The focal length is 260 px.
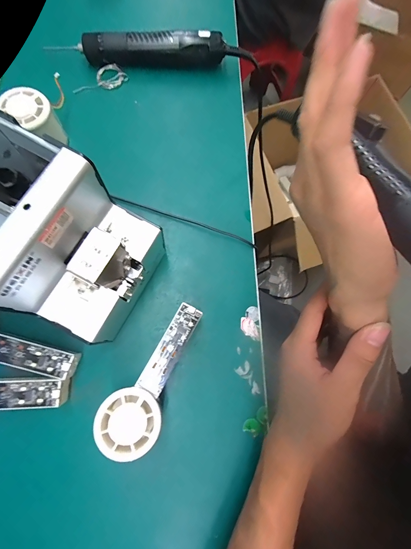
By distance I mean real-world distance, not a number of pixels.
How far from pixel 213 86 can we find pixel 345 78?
348mm

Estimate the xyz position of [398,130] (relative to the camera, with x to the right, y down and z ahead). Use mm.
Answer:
(596, -444, 804)

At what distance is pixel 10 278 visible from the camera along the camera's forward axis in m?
0.177

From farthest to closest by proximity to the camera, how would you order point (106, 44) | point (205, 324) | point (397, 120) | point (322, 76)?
point (397, 120)
point (106, 44)
point (205, 324)
point (322, 76)

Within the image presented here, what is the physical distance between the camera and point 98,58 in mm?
376

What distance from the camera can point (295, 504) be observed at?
215mm

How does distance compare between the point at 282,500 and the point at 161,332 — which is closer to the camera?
the point at 282,500

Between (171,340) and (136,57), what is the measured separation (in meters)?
0.405

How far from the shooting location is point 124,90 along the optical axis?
39.1 centimetres

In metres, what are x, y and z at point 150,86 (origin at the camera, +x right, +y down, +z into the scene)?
(-0.083, -0.286, 0.396)

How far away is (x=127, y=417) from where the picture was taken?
231 millimetres

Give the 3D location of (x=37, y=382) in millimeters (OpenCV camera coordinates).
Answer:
(-165, 106, 255)

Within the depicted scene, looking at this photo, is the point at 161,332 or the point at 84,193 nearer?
the point at 84,193

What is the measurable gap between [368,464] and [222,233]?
0.293 meters

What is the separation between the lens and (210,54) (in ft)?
1.237

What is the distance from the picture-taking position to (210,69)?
393 mm

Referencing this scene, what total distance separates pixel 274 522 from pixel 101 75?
56.2 cm

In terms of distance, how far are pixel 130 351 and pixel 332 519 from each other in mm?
264

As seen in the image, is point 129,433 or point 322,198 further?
point 129,433

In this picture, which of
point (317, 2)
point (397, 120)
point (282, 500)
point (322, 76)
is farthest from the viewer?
point (397, 120)

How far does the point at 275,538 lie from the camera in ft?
0.684

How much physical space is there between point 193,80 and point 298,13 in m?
0.565

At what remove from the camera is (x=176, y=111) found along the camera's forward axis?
0.414 m
